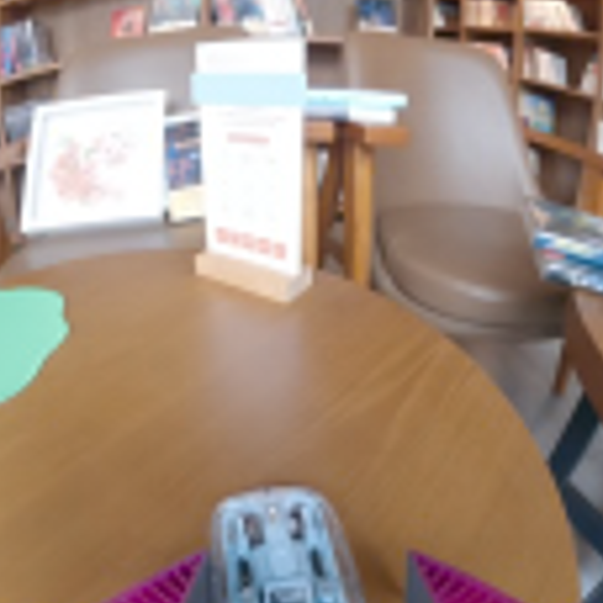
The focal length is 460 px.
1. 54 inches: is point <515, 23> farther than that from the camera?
yes
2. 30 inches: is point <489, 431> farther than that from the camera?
no
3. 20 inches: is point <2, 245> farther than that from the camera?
yes
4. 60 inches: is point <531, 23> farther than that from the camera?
yes
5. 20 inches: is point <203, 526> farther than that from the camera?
no
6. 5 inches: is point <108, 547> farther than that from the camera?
yes
